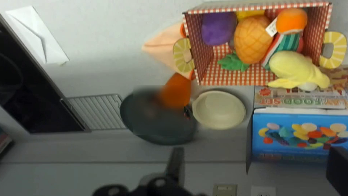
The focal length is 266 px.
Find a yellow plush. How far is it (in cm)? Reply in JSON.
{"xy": [297, 69], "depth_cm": 51.1}
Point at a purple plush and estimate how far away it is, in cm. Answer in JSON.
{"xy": [218, 28], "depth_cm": 55.8}
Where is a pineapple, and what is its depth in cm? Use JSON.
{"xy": [252, 39], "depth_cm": 53.6}
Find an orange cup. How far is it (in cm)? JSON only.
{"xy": [176, 91], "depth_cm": 72.1}
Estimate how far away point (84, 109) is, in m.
0.959
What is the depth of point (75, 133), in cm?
108.3
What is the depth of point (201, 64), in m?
0.628
